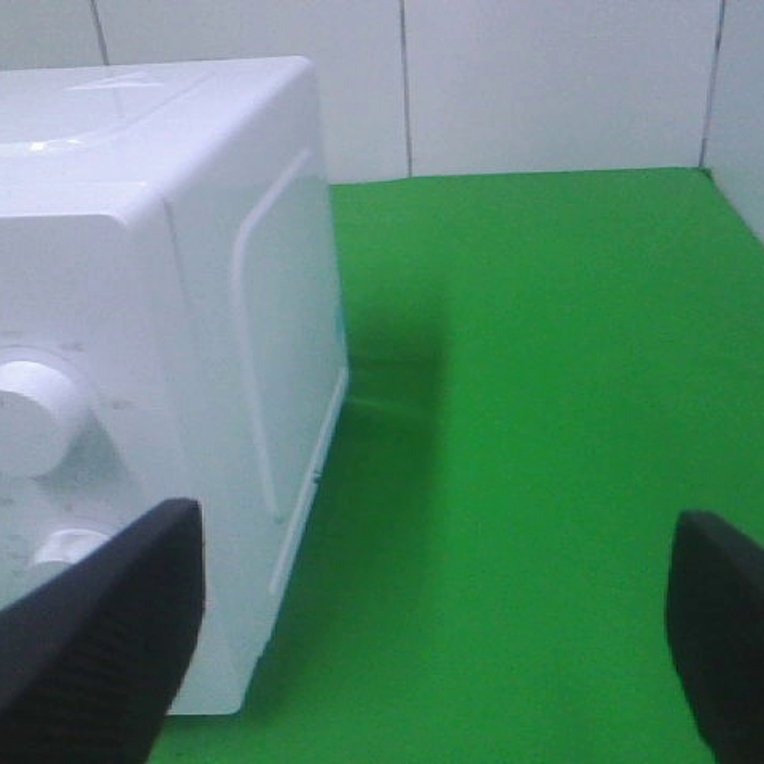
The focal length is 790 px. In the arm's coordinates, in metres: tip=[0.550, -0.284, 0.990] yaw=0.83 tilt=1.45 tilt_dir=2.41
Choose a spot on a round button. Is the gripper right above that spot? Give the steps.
Round button: pixel (21, 417)
Going straight down, the gripper lands: below the picture
Error right in the picture ≈ -0.136 m
Error up in the picture ≈ 0.131 m
Picture right, in the arm's axes = (cos(yaw), sin(yaw)) = (cos(0.83), sin(0.83)) = (0.675, 0.738)
Picture up, in the arm's axes = (-sin(yaw), cos(yaw)) = (-0.738, 0.675)
Move = error right × picture right + error up × picture up = -0.136 × (0.675, 0.738) + 0.131 × (-0.738, 0.675) = (-0.188, -0.012) m
Goal = tip + move = (0.550, -0.284) + (-0.188, -0.012) = (0.362, -0.296) m
Distance to move = √((-0.188)² + (-0.012)²) = 0.188 m
Lined up (within 0.02 m)? 0.188 ≥ 0.02, so no
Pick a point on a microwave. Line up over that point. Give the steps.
Microwave: pixel (142, 327)
Going straight down, the gripper lands: below the picture
Error right in the picture ≈ -0.097 m
Error up in the picture ≈ 0.146 m
Picture right, in the arm's axes = (cos(yaw), sin(yaw)) = (cos(0.83), sin(0.83)) = (0.675, 0.738)
Picture up, in the arm's axes = (-sin(yaw), cos(yaw)) = (-0.738, 0.675)
Move = error right × picture right + error up × picture up = -0.097 × (0.675, 0.738) + 0.146 × (-0.738, 0.675) = (-0.173, 0.027) m
Goal = tip + move = (0.550, -0.284) + (-0.173, 0.027) = (0.377, -0.257) m
Distance to move = √((-0.173)² + 0.027²) = 0.175 m
Lined up before the move (within 0.02 m)? 0.175 ≥ 0.02, so no
